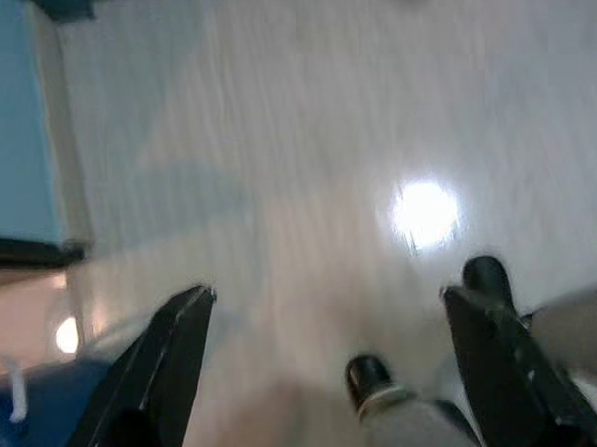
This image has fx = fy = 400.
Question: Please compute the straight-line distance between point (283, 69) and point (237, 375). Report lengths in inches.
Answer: 21.1

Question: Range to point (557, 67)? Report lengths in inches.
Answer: 27.1

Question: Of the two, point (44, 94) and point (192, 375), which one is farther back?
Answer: point (44, 94)

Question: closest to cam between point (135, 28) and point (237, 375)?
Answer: point (237, 375)

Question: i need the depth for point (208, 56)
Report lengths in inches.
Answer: 29.0

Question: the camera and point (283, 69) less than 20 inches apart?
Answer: No

